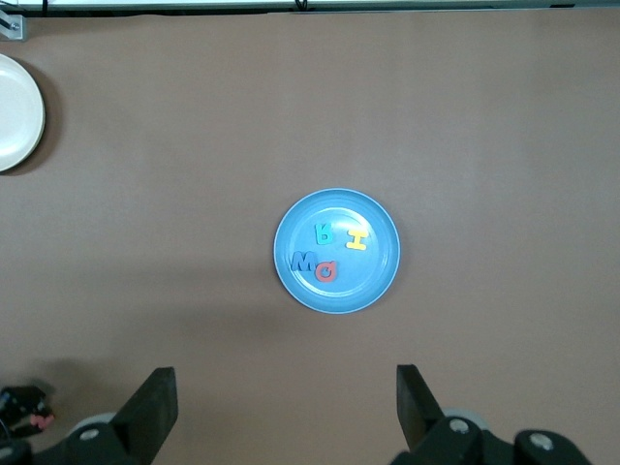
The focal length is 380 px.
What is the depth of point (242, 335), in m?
0.622
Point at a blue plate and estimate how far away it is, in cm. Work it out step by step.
Position in the image: (336, 246)
Edge pixels: (274, 251), (399, 251)
Size in pixels = 399 - 274 = 125 px
True size ≈ 19.7 cm
Depth = focal length * true size / size in pixels = 380 * 19.7 / 125 = 59.9 cm
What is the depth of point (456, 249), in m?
0.604
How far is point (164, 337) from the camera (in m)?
0.628
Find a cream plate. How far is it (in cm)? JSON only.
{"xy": [22, 110], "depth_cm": 62.8}
